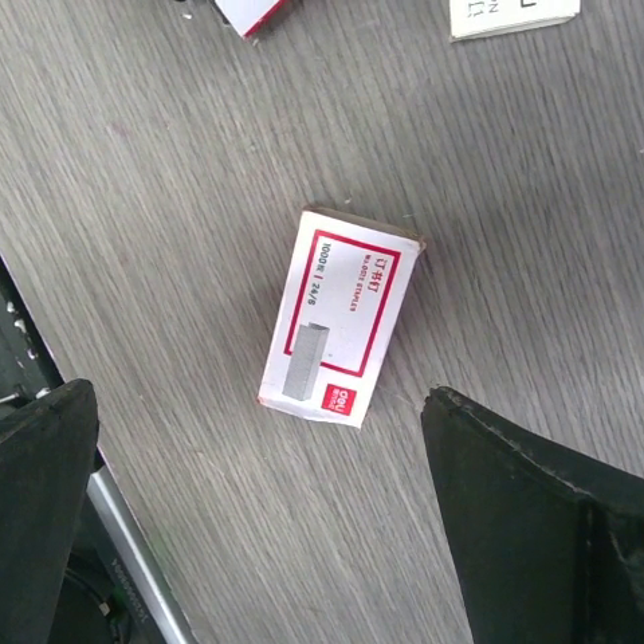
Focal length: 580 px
(1) narrower than 6 cm, the small white box at (x=353, y=254)? Yes or no?
Solution: yes
(2) If you measured the small white box at (x=353, y=254) with a tape, what would you get along its longest side in centimeters? Tell me briefly.
Solution: I make the small white box at (x=353, y=254) about 6.8 cm.
(3) Give the depth of the small white box at (x=353, y=254) relative to the camera. Use centimeters. Tell me briefly.
Solution: That's 17.4 cm.
